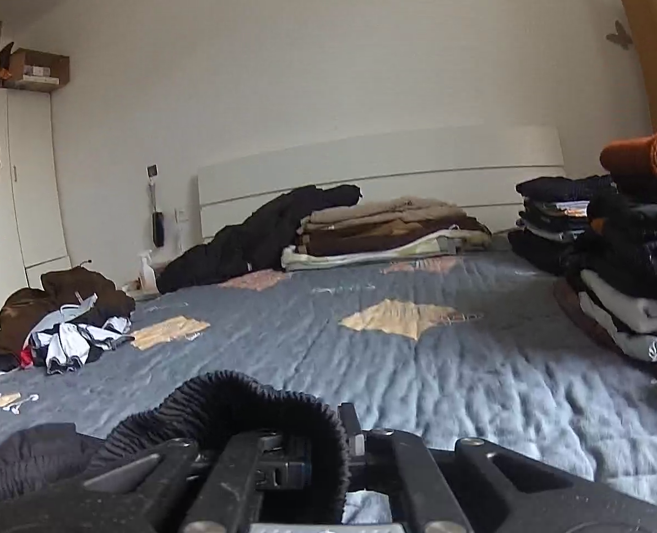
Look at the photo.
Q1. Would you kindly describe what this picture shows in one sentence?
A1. A black gripper is holding a dark ribbed piece of fabric over a bed with a grey-blue patterned cover, with piles of clothes and folded textiles around it and a white headboard behind.

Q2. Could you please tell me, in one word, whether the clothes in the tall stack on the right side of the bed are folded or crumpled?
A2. Folded

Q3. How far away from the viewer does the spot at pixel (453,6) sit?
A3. 1.54m

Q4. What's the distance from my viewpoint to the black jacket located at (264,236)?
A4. 1.40m

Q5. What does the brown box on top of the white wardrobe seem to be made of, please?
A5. It seems to be made of cardboard.

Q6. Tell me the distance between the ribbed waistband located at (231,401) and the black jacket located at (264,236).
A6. 1.32m

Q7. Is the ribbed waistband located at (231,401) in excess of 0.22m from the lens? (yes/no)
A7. no

